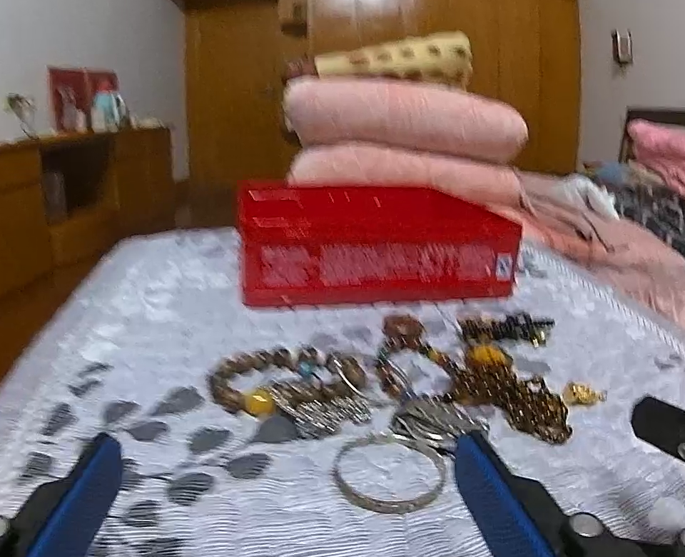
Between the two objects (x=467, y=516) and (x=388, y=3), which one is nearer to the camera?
(x=467, y=516)

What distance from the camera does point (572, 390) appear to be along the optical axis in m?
0.237

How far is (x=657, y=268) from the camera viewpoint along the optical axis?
91.2 cm

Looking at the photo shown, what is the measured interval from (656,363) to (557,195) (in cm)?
100.6

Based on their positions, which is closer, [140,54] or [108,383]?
[108,383]

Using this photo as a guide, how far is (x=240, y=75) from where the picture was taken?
369.0 cm

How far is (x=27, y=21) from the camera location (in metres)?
1.658

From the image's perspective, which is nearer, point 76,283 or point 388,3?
point 76,283

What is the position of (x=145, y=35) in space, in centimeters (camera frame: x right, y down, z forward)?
(-154.1, -205.7, 296.1)

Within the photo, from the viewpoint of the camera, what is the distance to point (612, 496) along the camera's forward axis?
15.6cm

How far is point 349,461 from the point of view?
0.602 ft

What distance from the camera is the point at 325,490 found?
165 mm

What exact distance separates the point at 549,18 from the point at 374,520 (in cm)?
401.6

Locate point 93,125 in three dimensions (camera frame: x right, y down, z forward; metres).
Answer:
(-1.327, -0.873, 2.021)

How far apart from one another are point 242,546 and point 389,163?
1.056 meters

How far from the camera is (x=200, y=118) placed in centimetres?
386.3

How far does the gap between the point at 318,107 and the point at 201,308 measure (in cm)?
87.8
